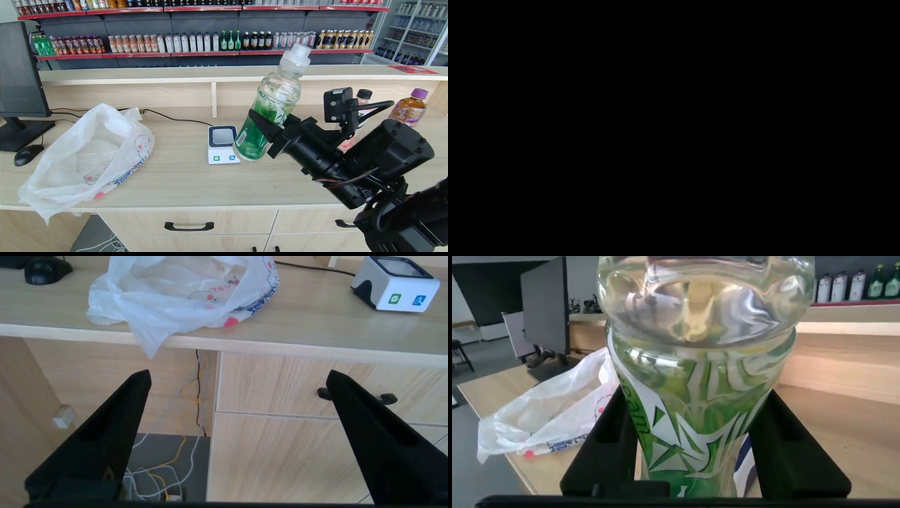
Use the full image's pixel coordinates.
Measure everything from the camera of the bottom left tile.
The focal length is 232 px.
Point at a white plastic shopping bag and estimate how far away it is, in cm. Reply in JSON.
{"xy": [186, 291], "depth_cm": 41.4}
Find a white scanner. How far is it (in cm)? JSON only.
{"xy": [395, 284], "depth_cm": 39.5}
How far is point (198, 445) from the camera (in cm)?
120.8
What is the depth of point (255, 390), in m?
0.375
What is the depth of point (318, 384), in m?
0.366
